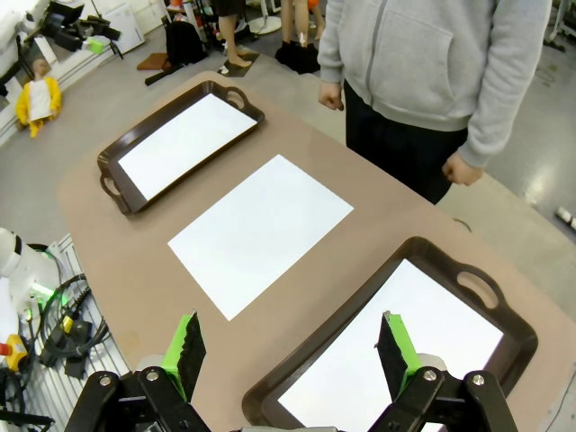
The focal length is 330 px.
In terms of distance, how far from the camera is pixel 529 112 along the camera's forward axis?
5.953ft

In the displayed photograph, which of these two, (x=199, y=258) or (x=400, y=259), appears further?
(x=199, y=258)

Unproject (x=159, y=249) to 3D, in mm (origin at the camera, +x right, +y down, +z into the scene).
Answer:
(-255, 46, 599)

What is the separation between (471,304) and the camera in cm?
44.7

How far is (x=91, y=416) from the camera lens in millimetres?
68

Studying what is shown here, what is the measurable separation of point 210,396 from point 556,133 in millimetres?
2550

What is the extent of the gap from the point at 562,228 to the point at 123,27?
4596 millimetres

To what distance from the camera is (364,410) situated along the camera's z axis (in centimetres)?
39.8

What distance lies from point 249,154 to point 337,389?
50.0 centimetres

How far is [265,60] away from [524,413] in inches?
111.39

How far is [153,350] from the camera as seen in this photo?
1.621ft

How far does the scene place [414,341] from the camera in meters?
0.437

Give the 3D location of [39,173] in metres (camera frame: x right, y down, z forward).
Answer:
(-2.363, -0.497, 2.375)

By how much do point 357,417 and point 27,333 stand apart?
32.93 inches

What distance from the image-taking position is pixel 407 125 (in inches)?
26.63

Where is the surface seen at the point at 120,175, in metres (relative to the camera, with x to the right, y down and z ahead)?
(-0.424, -0.127, 0.727)

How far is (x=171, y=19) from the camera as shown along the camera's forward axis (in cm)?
282.9

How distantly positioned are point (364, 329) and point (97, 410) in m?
0.437

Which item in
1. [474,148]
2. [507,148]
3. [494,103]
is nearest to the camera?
[494,103]

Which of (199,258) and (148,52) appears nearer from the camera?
(199,258)

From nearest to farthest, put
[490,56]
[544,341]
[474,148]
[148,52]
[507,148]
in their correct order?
[544,341], [490,56], [474,148], [507,148], [148,52]

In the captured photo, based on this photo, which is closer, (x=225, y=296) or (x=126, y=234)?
(x=225, y=296)

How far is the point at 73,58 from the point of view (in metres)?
3.039
